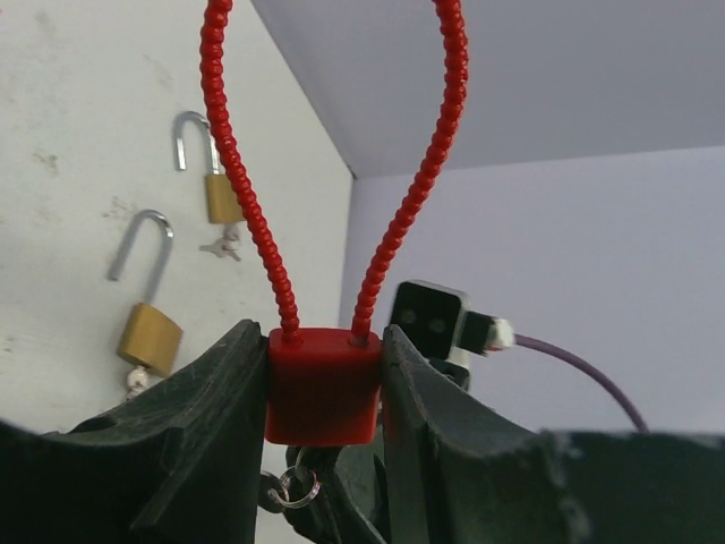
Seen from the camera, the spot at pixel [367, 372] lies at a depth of 135 mm.
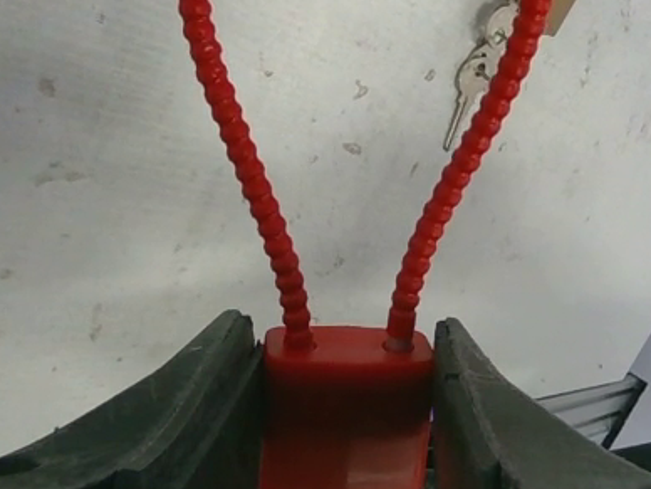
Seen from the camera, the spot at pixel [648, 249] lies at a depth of 561 mm.
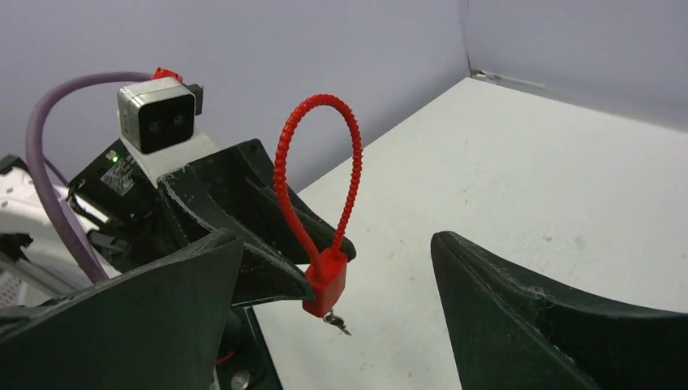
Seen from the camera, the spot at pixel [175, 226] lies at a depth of 235 mm.
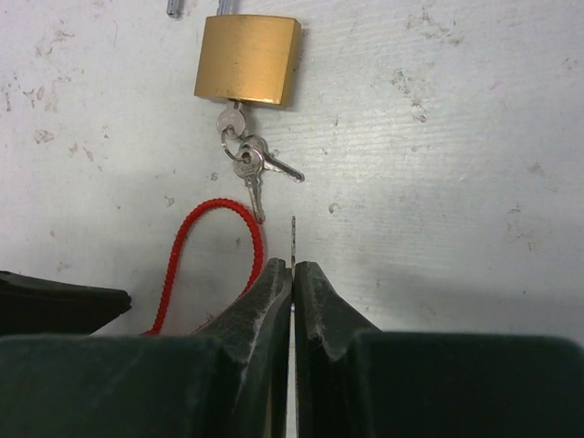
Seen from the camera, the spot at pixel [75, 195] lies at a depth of 291 mm.
